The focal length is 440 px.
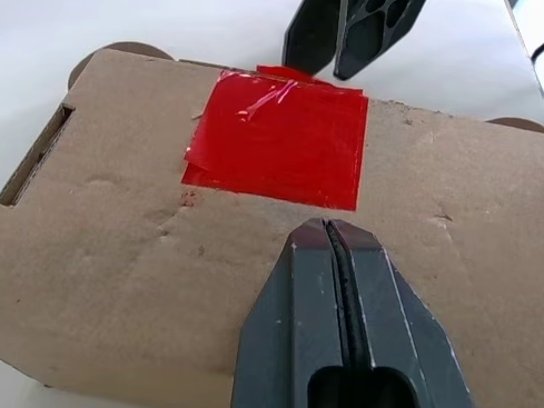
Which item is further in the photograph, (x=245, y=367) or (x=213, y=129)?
(x=213, y=129)

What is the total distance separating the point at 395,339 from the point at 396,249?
1.73 inches

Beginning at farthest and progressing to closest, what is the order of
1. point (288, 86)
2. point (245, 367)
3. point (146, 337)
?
1. point (288, 86)
2. point (146, 337)
3. point (245, 367)

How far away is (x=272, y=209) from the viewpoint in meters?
0.10

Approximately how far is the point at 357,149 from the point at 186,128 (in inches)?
1.76

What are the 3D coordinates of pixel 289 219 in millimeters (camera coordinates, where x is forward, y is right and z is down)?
(103, 4, 4)

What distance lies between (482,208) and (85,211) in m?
0.09

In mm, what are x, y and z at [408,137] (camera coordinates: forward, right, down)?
(119, 38, -18)

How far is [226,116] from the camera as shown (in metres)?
0.12

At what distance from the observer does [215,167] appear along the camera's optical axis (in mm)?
108

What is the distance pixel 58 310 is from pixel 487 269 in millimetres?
92

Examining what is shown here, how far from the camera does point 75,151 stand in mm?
108

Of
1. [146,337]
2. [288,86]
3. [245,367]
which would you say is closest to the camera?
[245,367]

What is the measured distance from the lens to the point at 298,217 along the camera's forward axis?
0.10 metres

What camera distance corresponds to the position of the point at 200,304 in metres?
0.09

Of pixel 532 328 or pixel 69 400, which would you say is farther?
pixel 69 400

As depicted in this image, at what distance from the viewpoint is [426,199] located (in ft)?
0.35

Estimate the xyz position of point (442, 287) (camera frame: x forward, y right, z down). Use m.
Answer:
(0.095, 0.038, 0.018)

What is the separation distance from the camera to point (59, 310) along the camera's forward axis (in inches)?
3.40

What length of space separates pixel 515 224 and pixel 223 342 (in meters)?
0.08

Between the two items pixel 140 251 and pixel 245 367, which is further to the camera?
pixel 140 251

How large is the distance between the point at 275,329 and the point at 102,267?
45mm

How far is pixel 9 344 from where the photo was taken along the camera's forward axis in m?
0.09
